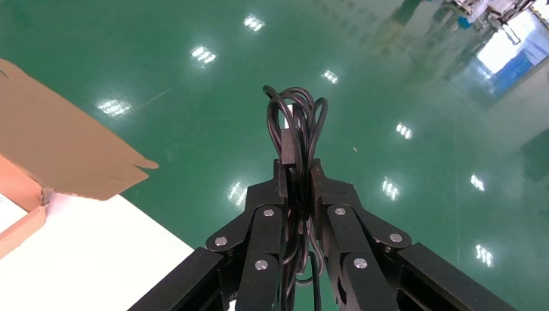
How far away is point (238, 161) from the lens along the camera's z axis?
604 millimetres

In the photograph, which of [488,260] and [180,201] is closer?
[180,201]

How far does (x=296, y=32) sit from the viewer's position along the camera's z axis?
1092 millimetres

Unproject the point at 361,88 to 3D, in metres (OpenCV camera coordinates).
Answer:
(0.284, -0.218, 1.083)

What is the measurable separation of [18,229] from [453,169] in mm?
1102

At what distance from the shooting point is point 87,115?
0.52 metres

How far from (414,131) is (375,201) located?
44.8 centimetres

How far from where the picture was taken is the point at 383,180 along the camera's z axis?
2.675 feet

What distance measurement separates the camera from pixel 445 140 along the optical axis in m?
1.16

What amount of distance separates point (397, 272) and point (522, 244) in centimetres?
114.4

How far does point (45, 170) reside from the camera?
1.236 ft

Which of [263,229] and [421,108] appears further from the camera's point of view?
[421,108]

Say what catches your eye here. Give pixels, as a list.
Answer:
- coiled mouse cord (296, 126)

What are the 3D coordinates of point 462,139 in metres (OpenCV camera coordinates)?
(0.715, -0.061, 1.243)

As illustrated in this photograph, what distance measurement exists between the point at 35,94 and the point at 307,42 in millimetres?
805

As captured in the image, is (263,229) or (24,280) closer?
(263,229)

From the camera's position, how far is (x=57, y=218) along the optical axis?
38.7 cm

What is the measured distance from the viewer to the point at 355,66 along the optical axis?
1170 millimetres
